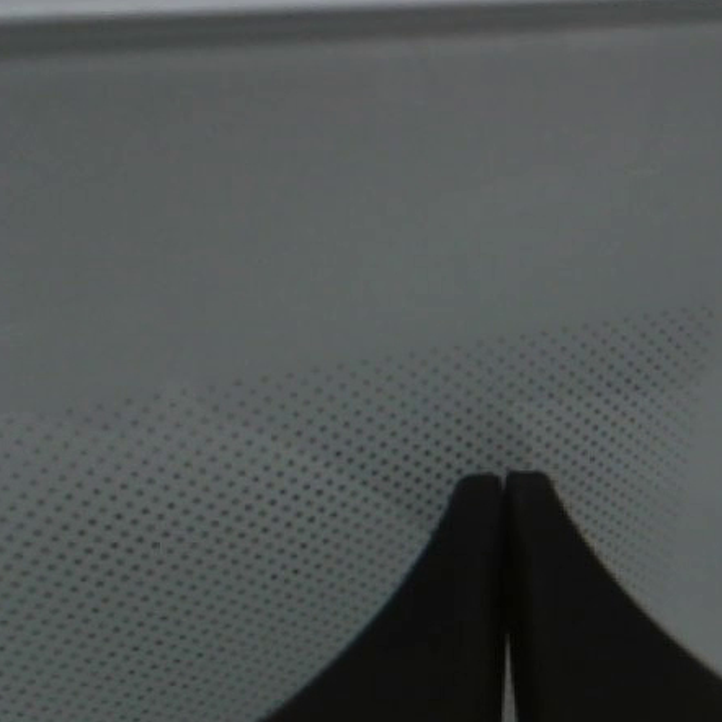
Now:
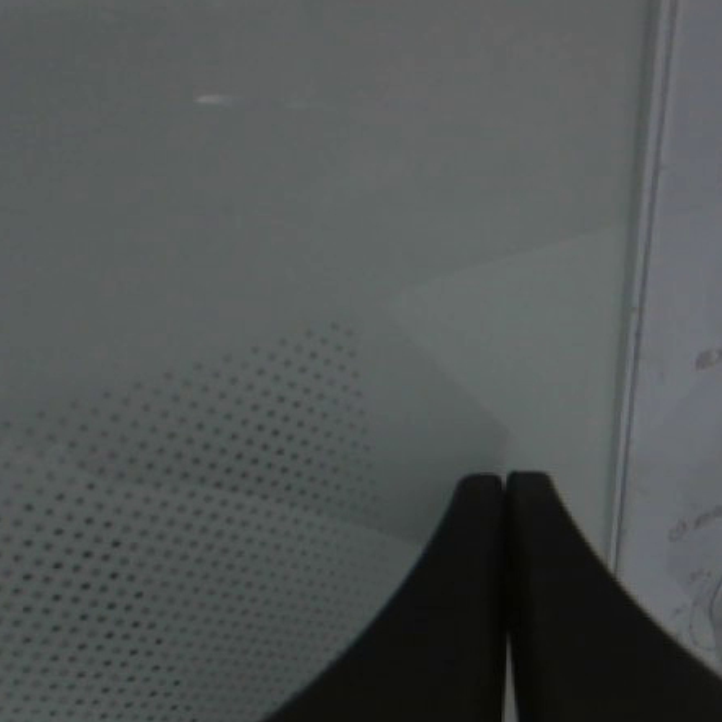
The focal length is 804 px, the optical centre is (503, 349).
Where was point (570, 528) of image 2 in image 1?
on the gripper
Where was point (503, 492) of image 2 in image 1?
on the gripper
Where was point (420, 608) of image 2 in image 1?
on the gripper
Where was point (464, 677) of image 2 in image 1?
on the gripper
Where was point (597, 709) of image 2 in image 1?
on the gripper
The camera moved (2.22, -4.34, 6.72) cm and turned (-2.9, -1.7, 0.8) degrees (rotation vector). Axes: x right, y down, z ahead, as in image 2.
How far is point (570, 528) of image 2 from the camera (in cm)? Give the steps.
Match in image 1: it moves with the camera, so can't triangulate
Estimated depth: about 9.9 cm
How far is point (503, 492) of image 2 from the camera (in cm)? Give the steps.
Match in image 1: it moves with the camera, so can't triangulate
Estimated depth: about 11.2 cm
